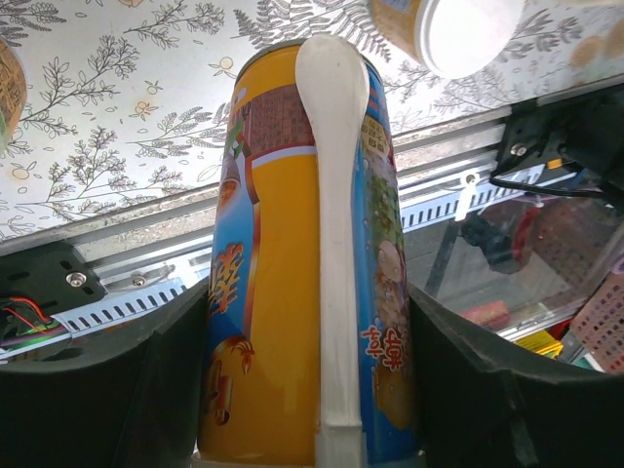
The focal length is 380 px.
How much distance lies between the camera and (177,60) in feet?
0.792

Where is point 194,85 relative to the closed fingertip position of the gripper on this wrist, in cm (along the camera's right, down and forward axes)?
(-7.7, -12.3, 10.6)

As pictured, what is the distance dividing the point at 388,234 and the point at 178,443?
0.272ft

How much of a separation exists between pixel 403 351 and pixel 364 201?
45 mm

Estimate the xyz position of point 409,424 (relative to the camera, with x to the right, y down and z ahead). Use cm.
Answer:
(2.4, 4.7, 9.6)

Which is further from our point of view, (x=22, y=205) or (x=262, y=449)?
(x=22, y=205)

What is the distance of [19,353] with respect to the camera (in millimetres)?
367

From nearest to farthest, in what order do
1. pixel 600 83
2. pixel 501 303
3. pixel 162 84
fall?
pixel 162 84, pixel 600 83, pixel 501 303

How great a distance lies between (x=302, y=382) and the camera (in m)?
0.090

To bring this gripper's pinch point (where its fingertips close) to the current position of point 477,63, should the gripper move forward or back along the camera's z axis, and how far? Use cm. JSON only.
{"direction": "forward", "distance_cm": 7.9}

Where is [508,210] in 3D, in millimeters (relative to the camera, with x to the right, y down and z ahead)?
(244, -37, 474)

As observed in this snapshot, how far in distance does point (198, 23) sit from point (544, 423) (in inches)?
10.25

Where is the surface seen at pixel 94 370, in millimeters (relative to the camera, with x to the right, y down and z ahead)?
(-37, 22, 63)

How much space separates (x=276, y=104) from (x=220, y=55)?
14.7 centimetres

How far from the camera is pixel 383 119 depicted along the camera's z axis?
14.2 centimetres

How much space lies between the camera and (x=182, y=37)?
23.3 centimetres

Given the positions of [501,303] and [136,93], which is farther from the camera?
[501,303]

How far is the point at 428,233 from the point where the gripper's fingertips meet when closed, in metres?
0.333

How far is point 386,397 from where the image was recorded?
9.3cm

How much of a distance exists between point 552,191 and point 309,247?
0.427 metres

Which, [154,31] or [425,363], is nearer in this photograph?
[425,363]

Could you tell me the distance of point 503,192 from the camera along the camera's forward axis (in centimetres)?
44.5

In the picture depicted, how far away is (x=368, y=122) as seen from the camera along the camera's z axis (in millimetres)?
131

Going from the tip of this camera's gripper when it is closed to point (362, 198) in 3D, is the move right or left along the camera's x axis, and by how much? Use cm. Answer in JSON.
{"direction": "right", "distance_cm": 1.8}

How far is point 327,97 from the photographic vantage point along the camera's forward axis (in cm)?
12.0

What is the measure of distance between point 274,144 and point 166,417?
8.3 cm

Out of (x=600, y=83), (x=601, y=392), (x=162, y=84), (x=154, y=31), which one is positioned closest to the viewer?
(x=601, y=392)
